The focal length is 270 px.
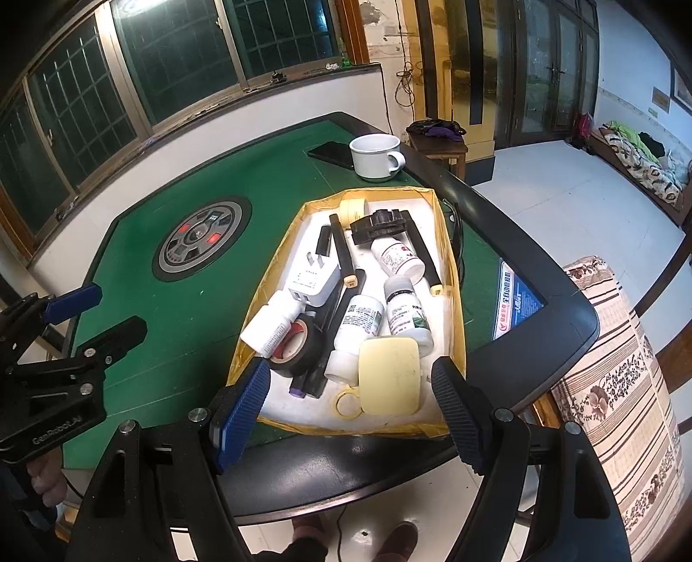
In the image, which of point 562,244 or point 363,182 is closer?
point 363,182

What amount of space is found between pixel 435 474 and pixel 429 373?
797 millimetres

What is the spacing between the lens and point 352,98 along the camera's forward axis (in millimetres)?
1300

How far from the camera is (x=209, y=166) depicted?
0.678 m

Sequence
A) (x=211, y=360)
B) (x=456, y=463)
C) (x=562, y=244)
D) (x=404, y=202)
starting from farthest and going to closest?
(x=562, y=244) → (x=456, y=463) → (x=404, y=202) → (x=211, y=360)

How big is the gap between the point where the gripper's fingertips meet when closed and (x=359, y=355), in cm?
6.1

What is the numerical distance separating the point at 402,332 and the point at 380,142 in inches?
13.65

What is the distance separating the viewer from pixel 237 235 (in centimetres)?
39.7

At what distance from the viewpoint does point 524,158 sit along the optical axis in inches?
75.26

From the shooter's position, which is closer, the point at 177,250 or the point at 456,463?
the point at 177,250

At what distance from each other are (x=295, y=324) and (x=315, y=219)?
7.25 inches

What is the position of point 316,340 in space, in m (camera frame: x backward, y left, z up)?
(-0.228, 0.027, -0.041)

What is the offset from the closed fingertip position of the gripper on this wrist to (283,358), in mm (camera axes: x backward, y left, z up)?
(-96, 58, -21)

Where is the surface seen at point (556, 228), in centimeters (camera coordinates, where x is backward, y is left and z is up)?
(-129.0, -135.1, 41.6)

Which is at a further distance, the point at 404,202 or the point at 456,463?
the point at 456,463

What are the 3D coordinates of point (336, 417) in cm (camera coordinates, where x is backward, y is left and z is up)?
(-20.4, 1.0, -10.4)

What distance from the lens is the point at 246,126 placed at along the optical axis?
1.166 m

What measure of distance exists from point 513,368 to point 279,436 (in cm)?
21.9

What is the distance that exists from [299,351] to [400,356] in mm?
87

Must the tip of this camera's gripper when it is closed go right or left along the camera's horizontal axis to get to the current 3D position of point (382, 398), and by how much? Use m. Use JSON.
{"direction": "right", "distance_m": 0.024}

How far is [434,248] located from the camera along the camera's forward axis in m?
0.295

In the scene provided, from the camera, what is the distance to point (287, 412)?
213 mm

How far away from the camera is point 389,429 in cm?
16.8

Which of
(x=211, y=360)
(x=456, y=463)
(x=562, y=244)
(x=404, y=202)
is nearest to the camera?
(x=211, y=360)

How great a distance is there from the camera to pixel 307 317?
0.789 ft

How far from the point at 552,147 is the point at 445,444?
360.8 centimetres

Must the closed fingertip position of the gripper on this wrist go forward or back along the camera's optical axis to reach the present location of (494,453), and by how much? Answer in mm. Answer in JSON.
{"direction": "back", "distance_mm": 70}
